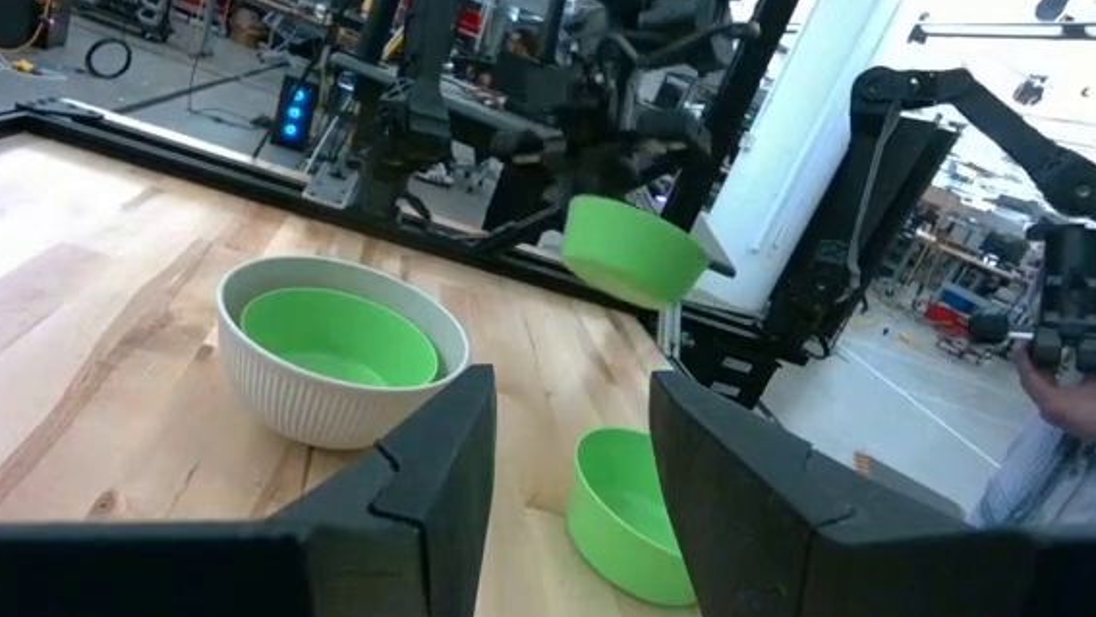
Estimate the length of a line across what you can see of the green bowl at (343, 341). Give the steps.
Actual size ~ 12.4 cm
Edge pixels: (245, 310), (439, 363)
Size in pixels = sqrt((439 - 245)**2 + (363 - 310)**2) = 201 px
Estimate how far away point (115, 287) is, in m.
0.448
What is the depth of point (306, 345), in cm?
42.0
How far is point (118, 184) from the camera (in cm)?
60.6
